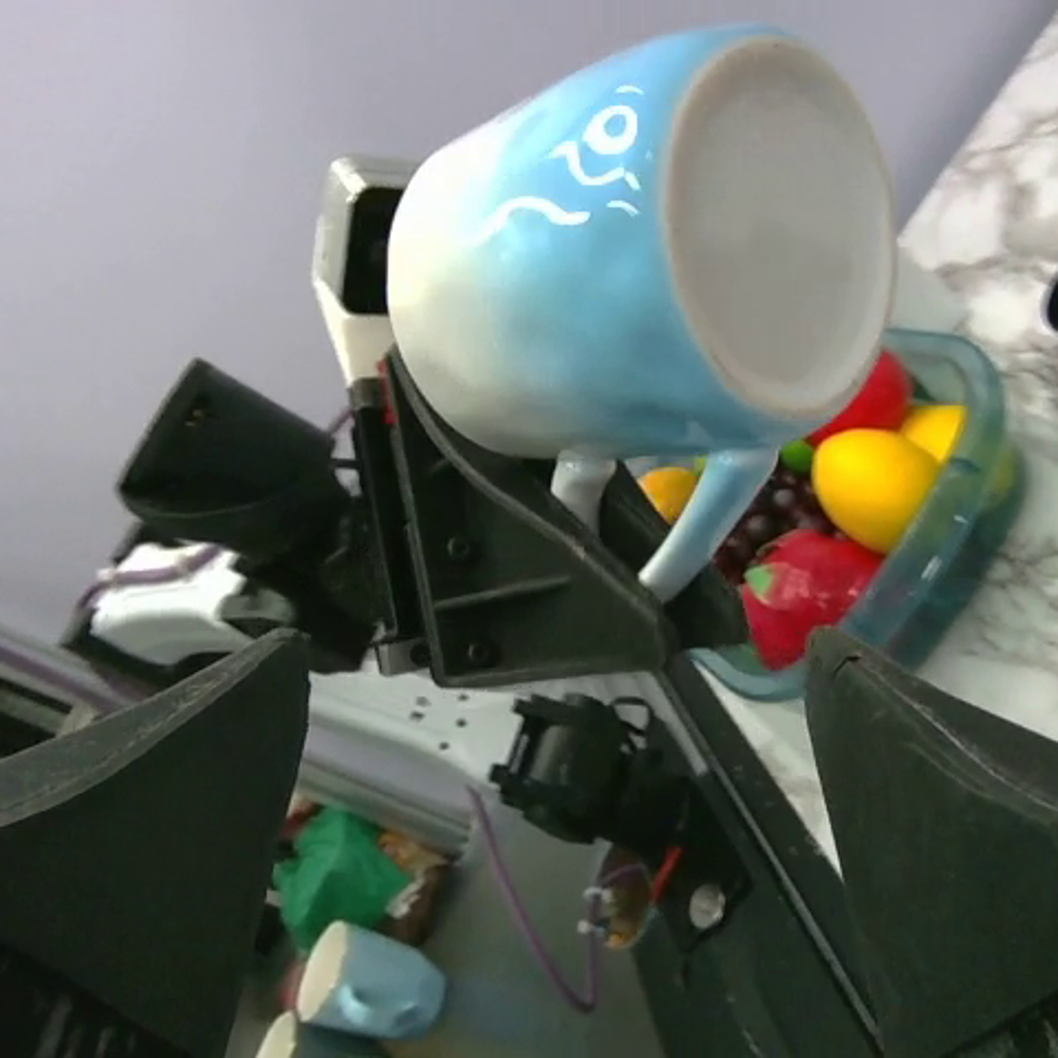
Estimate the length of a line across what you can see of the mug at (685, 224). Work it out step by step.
Physical size ≈ 10.9 cm
Edges: (491, 448), (825, 64)
Size in pixels = √((825 − 491)² + (448 − 64)²) = 509 px
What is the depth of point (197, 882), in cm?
10.5
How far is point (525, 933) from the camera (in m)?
0.716
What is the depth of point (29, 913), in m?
0.074
